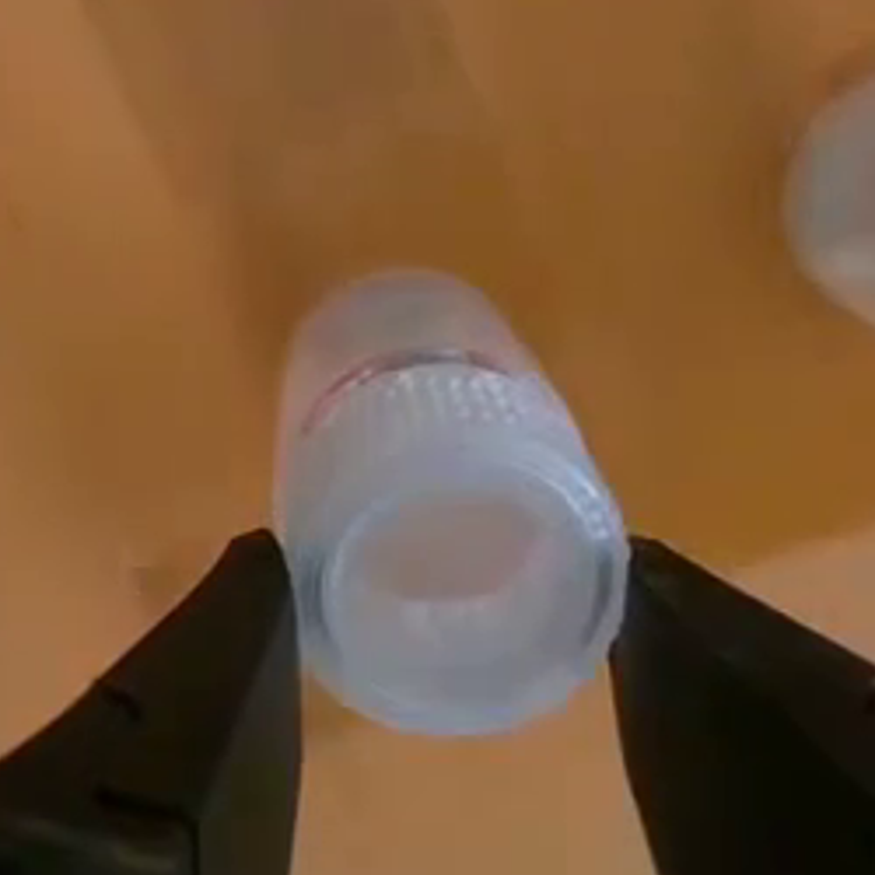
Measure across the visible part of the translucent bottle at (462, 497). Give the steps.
Physical size ≈ 2.8 cm
Endpoints: (280, 535), (596, 470)
Apparent size = √((596 − 280)² + (535 − 470)²) = 323 px
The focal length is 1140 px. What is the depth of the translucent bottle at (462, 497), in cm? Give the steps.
Depth = focal length × physical size / apparent size = 1140 × 2.8 / 323 = 9.9 cm
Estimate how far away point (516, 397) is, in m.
0.103
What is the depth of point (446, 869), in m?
0.188
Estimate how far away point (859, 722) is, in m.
0.069
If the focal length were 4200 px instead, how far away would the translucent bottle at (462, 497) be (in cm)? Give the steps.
Depth = focal length × physical size / apparent size = 4200 × 2.8 / 323 = 36.4 cm
